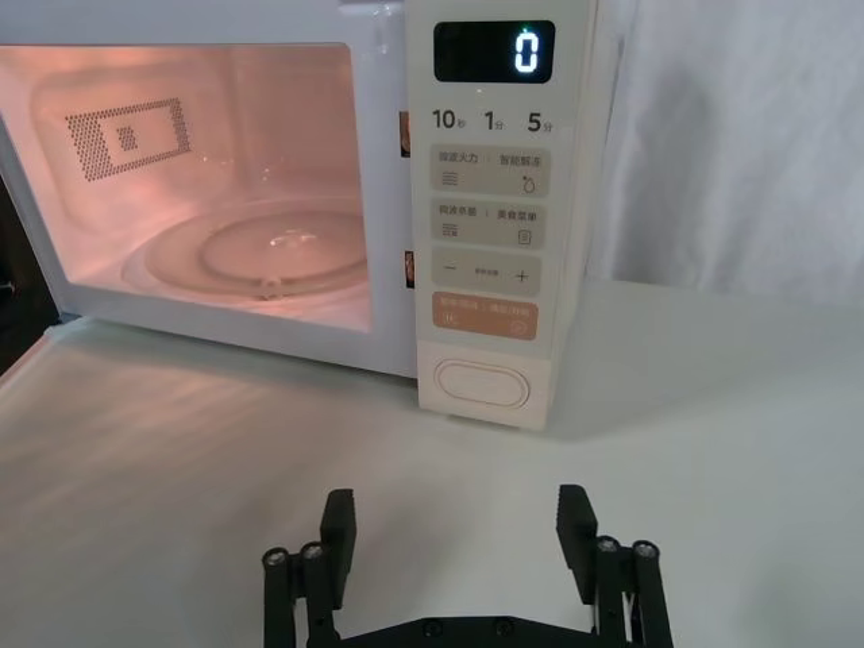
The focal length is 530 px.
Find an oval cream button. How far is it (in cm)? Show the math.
Position in the image: (479, 384)
Endpoints: (435, 375), (528, 392)
Apparent size = √((528 - 435)² + (392 - 375)²) = 95 px
Real size ≈ 5.6 cm
Distance from the camera = focal length · real size / apparent size = 530 · 5.6 / 95 = 31.2 cm
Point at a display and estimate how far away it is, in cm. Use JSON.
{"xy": [513, 50], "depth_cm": 22.3}
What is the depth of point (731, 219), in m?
0.541
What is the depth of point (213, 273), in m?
0.437
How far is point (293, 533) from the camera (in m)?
0.276
